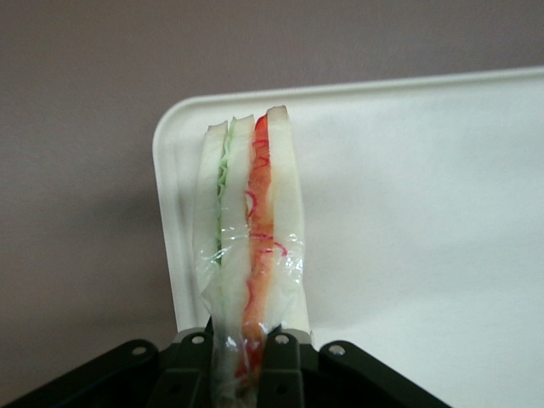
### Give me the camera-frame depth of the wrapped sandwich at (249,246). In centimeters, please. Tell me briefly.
Around 13.3 cm.

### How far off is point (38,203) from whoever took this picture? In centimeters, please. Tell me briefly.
Somewhere near 24.0 cm.

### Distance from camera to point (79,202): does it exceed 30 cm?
no

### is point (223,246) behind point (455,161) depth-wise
no

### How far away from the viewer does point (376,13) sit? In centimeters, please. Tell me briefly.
I'd say 20.9 cm.

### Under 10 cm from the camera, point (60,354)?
no

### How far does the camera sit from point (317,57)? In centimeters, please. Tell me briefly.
I'd say 21.5 cm.

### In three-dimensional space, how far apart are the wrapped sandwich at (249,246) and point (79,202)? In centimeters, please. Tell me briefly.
17.0 cm or so.

